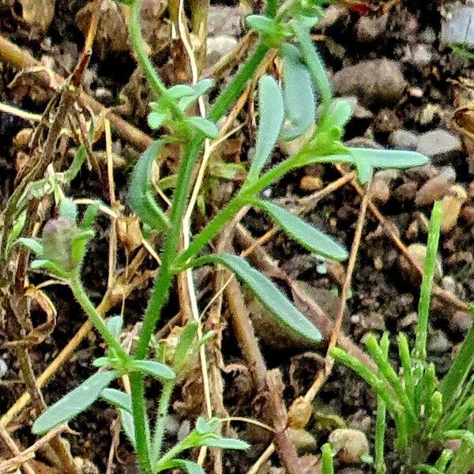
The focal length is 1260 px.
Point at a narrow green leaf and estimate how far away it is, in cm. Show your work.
Location: (265, 293)
Opposite edges: (214, 253), (320, 339)
Size in the image = √((320 − 214)² + (339 − 253)²) = 136 px
Physical size ≈ 1.5 cm
Distance from the camera = focal length × physical size / size in the image = 1260 × 1.5 / 136 = 13.9 cm
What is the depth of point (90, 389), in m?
0.134
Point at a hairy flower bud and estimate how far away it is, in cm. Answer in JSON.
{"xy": [59, 242], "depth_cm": 13.0}
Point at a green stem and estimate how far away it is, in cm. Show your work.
Location: (237, 205)
Opposite edges: (175, 262), (302, 153)
Size in the image = √((302 − 175)² + (262 − 153)²) = 167 px
Physical size ≈ 1.7 cm
Distance from the camera = focal length × physical size / size in the image = 1260 × 1.7 / 167 = 12.8 cm
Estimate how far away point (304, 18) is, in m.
0.134
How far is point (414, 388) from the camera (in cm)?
18.5
